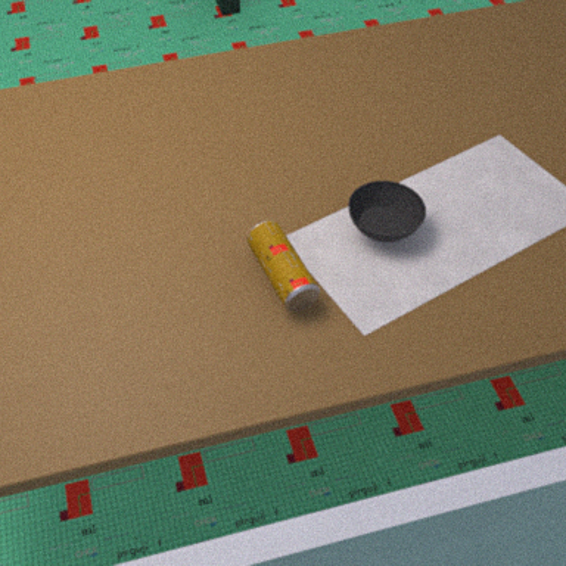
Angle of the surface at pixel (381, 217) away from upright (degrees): 90
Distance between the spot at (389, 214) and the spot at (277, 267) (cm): 22.3
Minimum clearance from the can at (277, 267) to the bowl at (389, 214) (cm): 9.8
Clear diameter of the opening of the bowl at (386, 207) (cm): 10.9
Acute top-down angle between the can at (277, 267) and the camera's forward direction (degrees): 28
